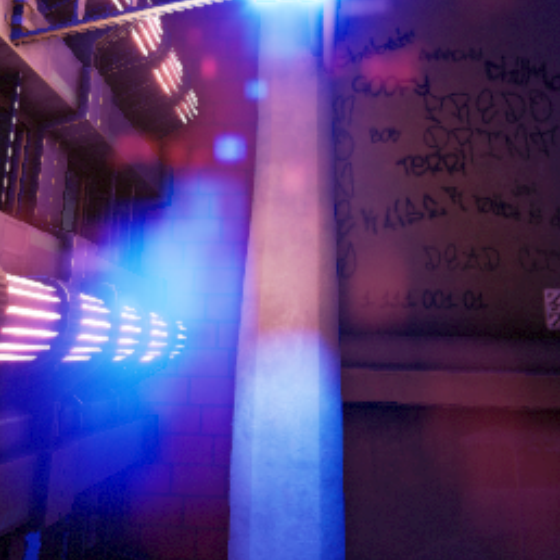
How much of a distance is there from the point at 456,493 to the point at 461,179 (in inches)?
186

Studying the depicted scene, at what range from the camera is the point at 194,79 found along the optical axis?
1439 centimetres

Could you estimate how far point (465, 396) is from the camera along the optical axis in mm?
10825

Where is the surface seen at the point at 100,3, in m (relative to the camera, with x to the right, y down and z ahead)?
(-2.48, -3.81, 8.89)

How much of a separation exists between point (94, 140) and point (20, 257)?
2754 millimetres

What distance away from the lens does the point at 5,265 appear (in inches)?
276

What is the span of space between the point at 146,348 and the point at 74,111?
3.69m

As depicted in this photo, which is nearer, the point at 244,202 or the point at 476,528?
the point at 476,528

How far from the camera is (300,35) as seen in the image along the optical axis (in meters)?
10.5

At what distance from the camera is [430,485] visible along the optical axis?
11.0 m

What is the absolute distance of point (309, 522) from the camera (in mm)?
7636

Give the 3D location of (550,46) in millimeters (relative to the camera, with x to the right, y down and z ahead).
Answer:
(4801, -4171, 11958)

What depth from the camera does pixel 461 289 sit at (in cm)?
1167

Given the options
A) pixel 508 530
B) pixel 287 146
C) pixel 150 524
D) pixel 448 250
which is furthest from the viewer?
pixel 150 524

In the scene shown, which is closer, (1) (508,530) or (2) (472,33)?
(1) (508,530)

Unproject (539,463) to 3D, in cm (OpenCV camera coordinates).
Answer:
(365, 242, 1096)

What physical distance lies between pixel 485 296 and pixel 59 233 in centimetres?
677

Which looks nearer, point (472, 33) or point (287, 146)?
point (287, 146)

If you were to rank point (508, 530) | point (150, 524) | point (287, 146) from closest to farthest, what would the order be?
point (287, 146), point (508, 530), point (150, 524)

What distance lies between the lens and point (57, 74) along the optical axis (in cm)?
793

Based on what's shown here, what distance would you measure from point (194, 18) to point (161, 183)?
396cm

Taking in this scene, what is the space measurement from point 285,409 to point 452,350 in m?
4.34

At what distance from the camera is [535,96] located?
11.9 meters
